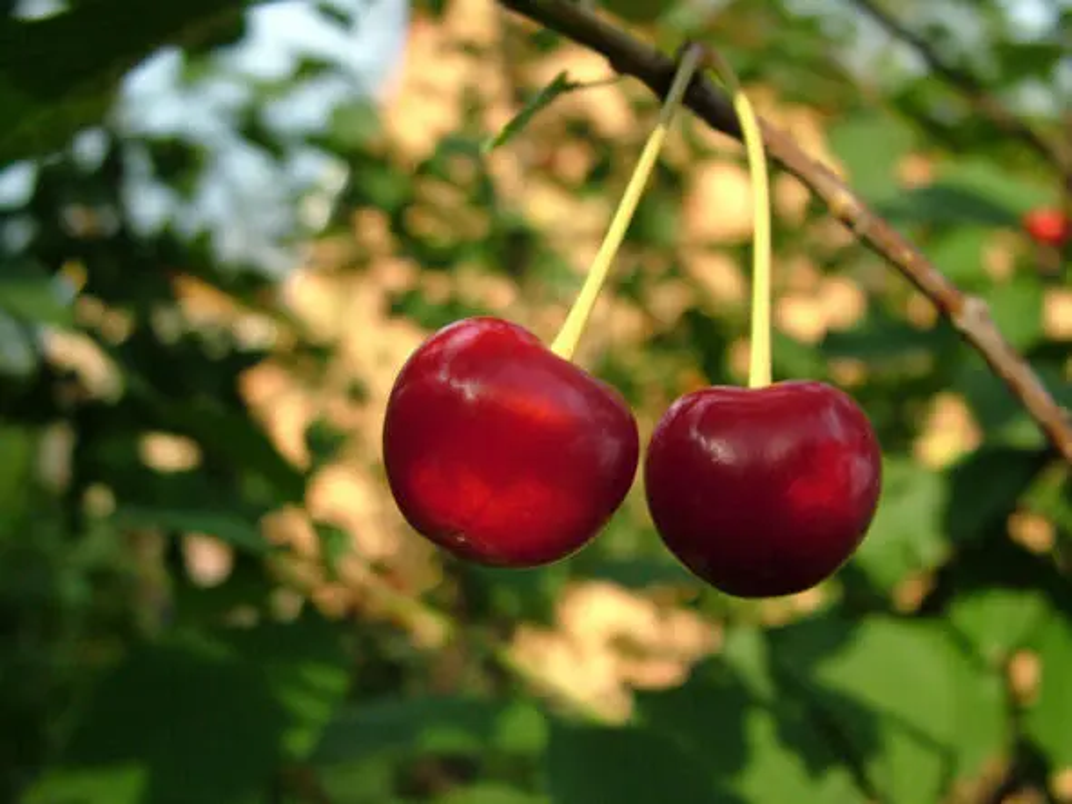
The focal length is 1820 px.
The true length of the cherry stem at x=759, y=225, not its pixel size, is 1.2 inches.
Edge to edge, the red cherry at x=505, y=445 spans 0.9 inches.
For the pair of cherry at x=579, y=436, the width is 1.7 inches.
